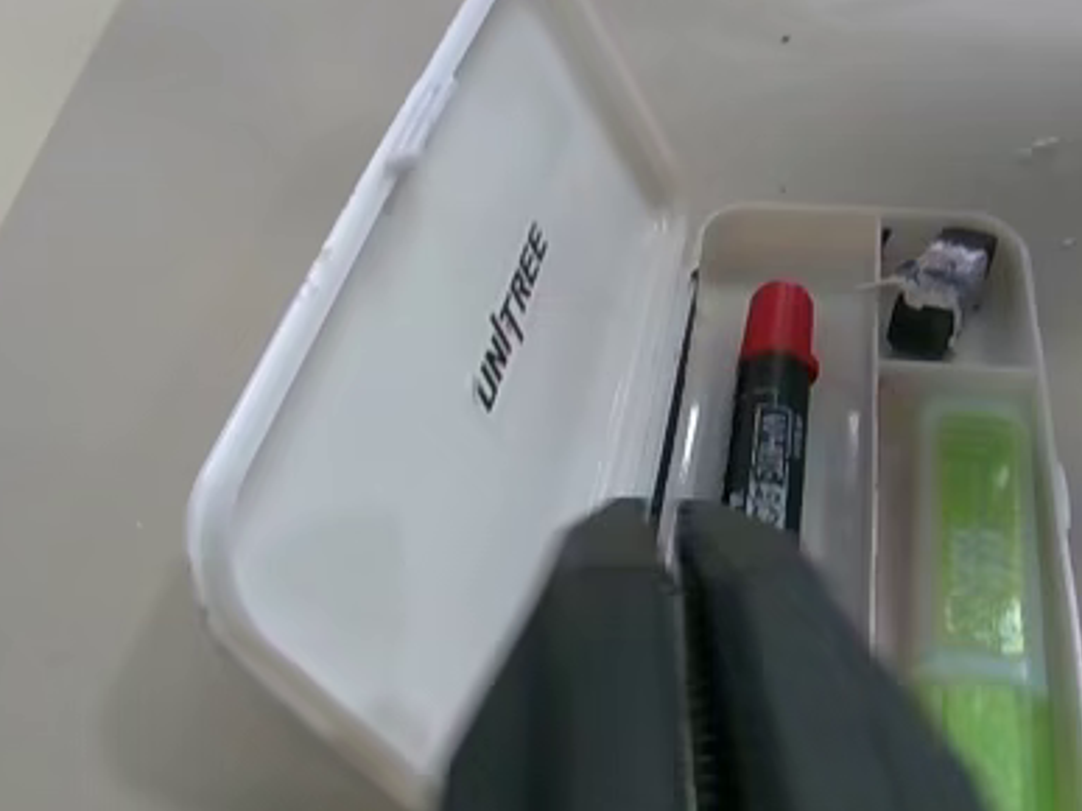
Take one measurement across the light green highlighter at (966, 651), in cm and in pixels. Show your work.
Real size ≈ 2.5 cm
Opposite edges: (914, 654), (1042, 647)
Size in pixels = sqrt((1042 - 914)^2 + (654 - 647)^2) = 128 px
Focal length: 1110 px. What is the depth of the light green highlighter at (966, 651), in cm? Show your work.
Distance from the camera = focal length * real size / size in pixels = 1110 * 2.5 / 128 = 21.7 cm
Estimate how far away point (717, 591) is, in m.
0.078
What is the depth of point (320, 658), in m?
0.142
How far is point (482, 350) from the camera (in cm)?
19.4
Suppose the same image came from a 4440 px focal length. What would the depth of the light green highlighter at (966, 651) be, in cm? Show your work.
Distance from the camera = focal length * real size / size in pixels = 4440 * 2.5 / 128 = 86.7 cm
